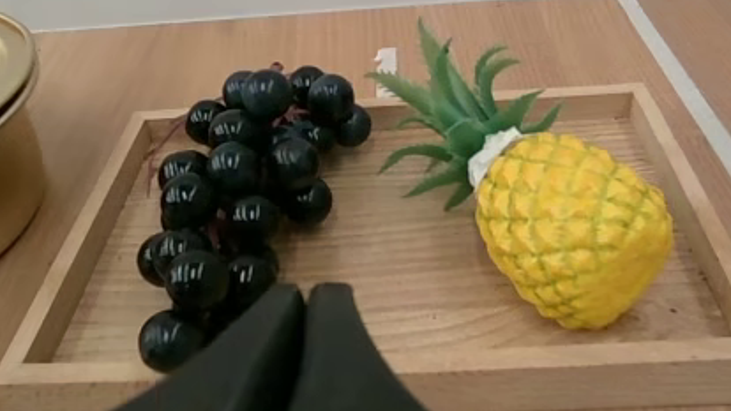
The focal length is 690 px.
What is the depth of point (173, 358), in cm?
21.6
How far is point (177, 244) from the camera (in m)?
0.241
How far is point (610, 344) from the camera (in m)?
0.223
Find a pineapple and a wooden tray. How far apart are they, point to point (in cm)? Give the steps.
Pineapple: at (576, 228), depth: about 21.6 cm
Wooden tray: at (701, 341), depth: about 22.1 cm
Offset across the image: about 5.6 cm
Depth offset = 22.1 - 21.6 = 0.5 cm
Total distance = sqrt(offset across the image^2 + depth offset^2) = sqrt(5.6^2 + 0.5^2) = 5.6 cm
